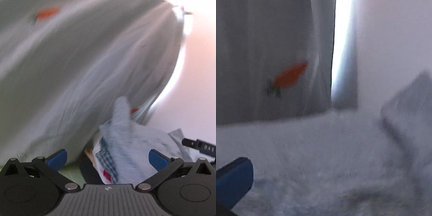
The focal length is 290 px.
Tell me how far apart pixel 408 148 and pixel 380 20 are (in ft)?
0.48

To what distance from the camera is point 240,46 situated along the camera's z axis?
33.8cm

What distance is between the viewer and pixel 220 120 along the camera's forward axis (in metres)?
0.36

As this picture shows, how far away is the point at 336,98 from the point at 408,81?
0.492 ft

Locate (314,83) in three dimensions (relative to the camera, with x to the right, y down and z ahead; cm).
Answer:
(-1.3, -3.3, 40.2)

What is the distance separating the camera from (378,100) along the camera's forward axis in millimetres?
351

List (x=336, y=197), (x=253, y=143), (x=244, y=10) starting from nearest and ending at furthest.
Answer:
(x=336, y=197)
(x=253, y=143)
(x=244, y=10)

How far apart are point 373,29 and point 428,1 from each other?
0.10 meters

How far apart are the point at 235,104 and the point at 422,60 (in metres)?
0.23

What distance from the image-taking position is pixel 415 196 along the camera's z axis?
195 millimetres

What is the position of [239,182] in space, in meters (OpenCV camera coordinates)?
(-0.034, 0.030, 0.112)

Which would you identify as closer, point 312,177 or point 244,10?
point 312,177

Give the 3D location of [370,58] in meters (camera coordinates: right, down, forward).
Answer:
(0.055, -0.059, 0.341)

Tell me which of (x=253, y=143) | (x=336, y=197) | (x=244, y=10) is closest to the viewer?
(x=336, y=197)

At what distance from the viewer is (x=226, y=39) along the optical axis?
32.5 centimetres

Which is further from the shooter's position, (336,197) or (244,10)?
(244,10)

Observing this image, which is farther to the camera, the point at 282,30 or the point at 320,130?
the point at 282,30

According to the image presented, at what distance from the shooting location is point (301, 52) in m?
0.37

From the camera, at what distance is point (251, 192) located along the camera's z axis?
7.41 inches

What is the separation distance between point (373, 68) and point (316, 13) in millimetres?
95

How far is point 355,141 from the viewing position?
0.24m

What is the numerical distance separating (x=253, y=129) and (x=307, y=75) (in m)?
0.15

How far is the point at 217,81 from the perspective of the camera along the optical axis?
0.34m
